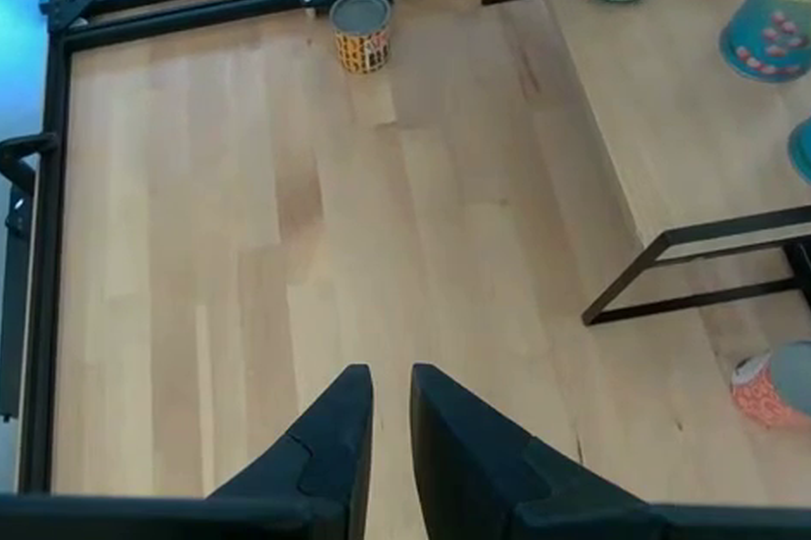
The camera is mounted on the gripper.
[INFO] in-hand camera vertical offset from the gripper's centerline to the can seen at (x=791, y=19): Up: 10 cm.
[INFO] sensor-to-can seen at (x=791, y=19) distance: 37 cm.
[INFO] the can seen at (x=791, y=19) lateral side relative to the gripper: Right.
